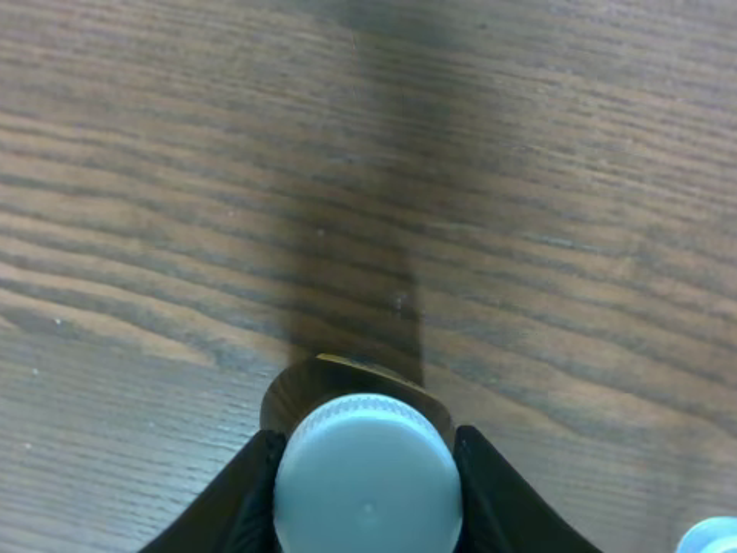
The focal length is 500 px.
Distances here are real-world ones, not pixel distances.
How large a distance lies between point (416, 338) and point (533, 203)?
0.070 metres

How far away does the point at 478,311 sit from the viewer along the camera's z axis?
7.53 inches

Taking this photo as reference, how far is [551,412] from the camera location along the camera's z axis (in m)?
0.189

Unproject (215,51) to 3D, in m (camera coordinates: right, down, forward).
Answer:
(-0.061, -0.090, 0.198)

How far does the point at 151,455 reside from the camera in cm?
18.0

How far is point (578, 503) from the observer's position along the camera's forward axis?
18.5 centimetres

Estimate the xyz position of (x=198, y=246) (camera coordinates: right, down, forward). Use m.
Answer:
(-0.065, -0.011, 0.189)

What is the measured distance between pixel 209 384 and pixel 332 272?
0.062 metres

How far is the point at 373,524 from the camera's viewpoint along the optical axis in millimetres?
73

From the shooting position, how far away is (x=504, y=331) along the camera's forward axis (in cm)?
19.1

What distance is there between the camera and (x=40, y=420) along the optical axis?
0.179m

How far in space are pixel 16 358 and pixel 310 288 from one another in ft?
0.371

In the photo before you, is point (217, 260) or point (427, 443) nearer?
point (427, 443)

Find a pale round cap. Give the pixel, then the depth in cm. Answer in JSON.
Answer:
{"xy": [367, 467], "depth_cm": 7.4}

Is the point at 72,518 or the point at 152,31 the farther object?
the point at 152,31

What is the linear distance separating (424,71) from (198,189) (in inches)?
3.99

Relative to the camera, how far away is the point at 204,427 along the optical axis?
0.182 metres
